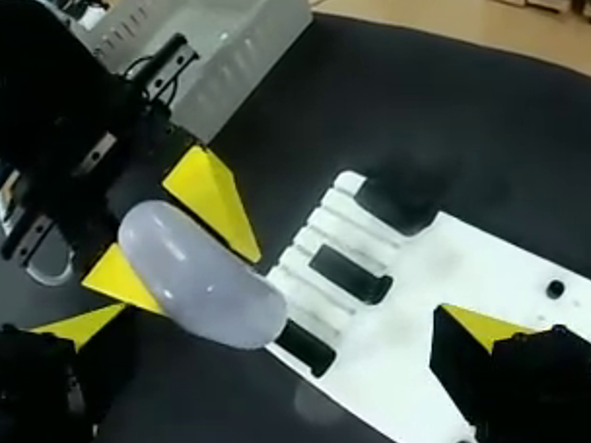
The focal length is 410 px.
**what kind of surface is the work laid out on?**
It's laid out on a dark, matte black surface.

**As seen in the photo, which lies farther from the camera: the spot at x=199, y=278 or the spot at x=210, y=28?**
That would be the spot at x=210, y=28.

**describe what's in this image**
Yellow-tipped robot grippers are around a white slotted board with black pieces on it, and one is holding a smooth, pale, rounded object, with a grey bin behind.

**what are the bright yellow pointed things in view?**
gripper fingertips

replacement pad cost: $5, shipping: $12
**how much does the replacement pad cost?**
The replacement pad costs $5.

